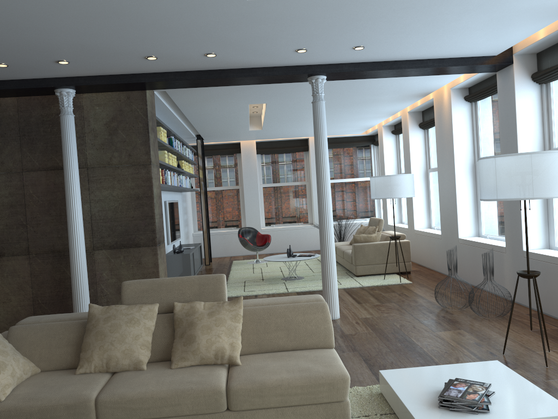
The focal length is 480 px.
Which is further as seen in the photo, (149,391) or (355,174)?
(355,174)

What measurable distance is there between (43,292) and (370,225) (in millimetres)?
6300

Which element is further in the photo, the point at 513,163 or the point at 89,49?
the point at 89,49

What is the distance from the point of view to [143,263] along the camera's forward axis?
19.5 feet

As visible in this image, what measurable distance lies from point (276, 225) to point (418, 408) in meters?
10.3

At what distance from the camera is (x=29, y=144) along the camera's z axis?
5823mm

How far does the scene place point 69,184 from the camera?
5.57 metres

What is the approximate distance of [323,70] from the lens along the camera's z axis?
5.58 metres

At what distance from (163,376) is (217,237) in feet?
31.6

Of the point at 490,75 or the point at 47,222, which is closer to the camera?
the point at 47,222

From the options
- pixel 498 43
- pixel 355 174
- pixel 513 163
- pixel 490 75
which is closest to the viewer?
pixel 513 163

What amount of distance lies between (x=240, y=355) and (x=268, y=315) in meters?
0.35

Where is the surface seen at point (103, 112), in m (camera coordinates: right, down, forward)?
(-2.13, -1.17, 5.87)

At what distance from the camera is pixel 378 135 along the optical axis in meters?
11.7

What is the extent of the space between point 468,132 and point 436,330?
12.2 feet

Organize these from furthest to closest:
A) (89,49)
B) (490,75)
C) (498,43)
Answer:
1. (490,75)
2. (498,43)
3. (89,49)

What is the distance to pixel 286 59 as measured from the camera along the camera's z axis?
5295 mm

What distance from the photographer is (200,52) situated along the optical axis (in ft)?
15.8

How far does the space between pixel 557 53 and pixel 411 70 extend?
1.55m

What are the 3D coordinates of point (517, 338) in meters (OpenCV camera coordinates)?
(2.29, 1.24, 4.64)

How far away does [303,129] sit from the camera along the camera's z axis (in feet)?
36.1

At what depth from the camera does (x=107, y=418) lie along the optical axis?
9.56 ft

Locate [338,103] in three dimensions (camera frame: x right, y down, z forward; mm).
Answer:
(991, -1777, 8100)
